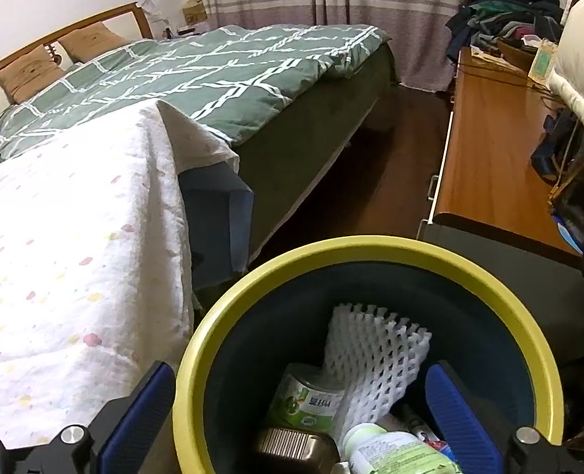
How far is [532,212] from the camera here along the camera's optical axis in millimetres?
437

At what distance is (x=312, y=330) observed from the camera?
0.268 metres

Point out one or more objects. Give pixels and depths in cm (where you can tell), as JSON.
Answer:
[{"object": "white foam net", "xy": [377, 361]}, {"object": "green can", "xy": [308, 397], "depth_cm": 24.2}, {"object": "brown tin", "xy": [298, 451], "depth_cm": 21.2}, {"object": "wooden desk", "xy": [489, 153], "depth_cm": 57.8}, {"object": "yellow-rimmed dark bin", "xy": [544, 350], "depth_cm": 15.9}]

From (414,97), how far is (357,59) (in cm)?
130.4

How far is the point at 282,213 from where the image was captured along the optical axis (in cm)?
98.0

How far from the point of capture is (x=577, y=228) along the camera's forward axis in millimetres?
372

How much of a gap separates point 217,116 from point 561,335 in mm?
833

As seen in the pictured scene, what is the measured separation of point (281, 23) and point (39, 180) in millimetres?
2885

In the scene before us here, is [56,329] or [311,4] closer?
[56,329]

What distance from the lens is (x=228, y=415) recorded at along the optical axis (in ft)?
0.652

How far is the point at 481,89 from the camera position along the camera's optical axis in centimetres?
88.1

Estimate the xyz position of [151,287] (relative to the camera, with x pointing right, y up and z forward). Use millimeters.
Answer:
(-94, -32, 211)

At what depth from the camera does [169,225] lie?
284 millimetres

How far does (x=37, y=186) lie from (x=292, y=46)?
1.329 metres

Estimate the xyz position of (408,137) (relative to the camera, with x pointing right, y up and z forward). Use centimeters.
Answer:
(68.5, 60.4, 186.6)

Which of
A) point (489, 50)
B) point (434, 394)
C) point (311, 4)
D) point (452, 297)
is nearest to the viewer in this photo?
point (434, 394)

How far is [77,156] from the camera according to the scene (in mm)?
289

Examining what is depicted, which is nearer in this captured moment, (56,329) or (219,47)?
(56,329)
